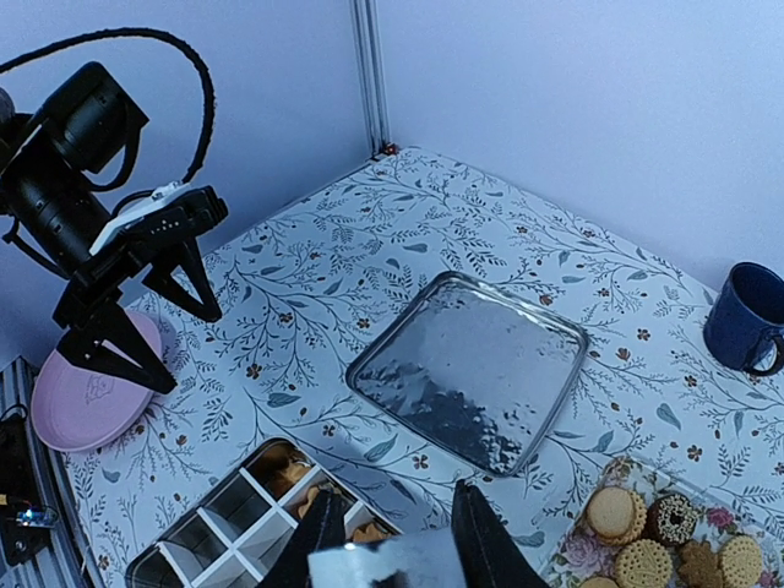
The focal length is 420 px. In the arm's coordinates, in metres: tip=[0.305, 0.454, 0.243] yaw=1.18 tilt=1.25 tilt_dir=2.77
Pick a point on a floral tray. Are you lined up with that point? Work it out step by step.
Floral tray: at (581, 557)
Spot straight below the gripper: below the image
Error right in the image ~ 0.117 m
Error up in the image ~ 0.009 m
Image right, in the arm's axes = (cos(yaw), sin(yaw)) = (cos(1.18), sin(1.18)) = (0.381, 0.925)
Image up, in the arm's axes = (-sin(yaw), cos(yaw)) = (-0.925, 0.381)
Move = error right * image right + error up * image up = 0.117 * (0.381, 0.925) + 0.009 * (-0.925, 0.381) = (0.036, 0.112) m
Target = tip + move = (0.305, 0.454) + (0.036, 0.112) = (0.341, 0.566) m
Distance to move = sqrt(0.036**2 + 0.112**2) = 0.118 m
Lined up (within 0.02 m)? 0.118 >= 0.02, so no
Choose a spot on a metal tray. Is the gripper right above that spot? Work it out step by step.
Metal tray: at (474, 368)
Spot straight below the gripper: below the image
Error right in the image ~ 0.055 m
Error up in the image ~ 0.198 m
Image right, in the arm's axes = (cos(yaw), sin(yaw)) = (cos(1.18), sin(1.18)) = (0.381, 0.925)
Image up, in the arm's axes = (-sin(yaw), cos(yaw)) = (-0.925, 0.381)
Move = error right * image right + error up * image up = 0.055 * (0.381, 0.925) + 0.198 * (-0.925, 0.381) = (-0.162, 0.126) m
Target = tip + move = (0.305, 0.454) + (-0.162, 0.126) = (0.143, 0.580) m
Distance to move = sqrt((-0.162)**2 + 0.126**2) = 0.205 m
Lined up (within 0.02 m)? 0.205 >= 0.02, so no
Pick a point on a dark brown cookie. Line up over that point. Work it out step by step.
Dark brown cookie: at (701, 572)
Spot straight below the gripper: below the image
Error right in the image ~ 0.210 m
Error up in the image ~ -0.032 m (measured in the arm's xy plane; from this camera angle, the point appears above the landing spot)
Image right, in the arm's axes = (cos(yaw), sin(yaw)) = (cos(1.18), sin(1.18)) = (0.381, 0.925)
Image up, in the arm's axes = (-sin(yaw), cos(yaw)) = (-0.925, 0.381)
Move = error right * image right + error up * image up = 0.210 * (0.381, 0.925) + (-0.032) * (-0.925, 0.381) = (0.110, 0.182) m
Target = tip + move = (0.305, 0.454) + (0.110, 0.182) = (0.415, 0.636) m
Distance to move = sqrt(0.110**2 + 0.182**2) = 0.213 m
Lined up already (within 0.02 m)? 0.213 >= 0.02, so no
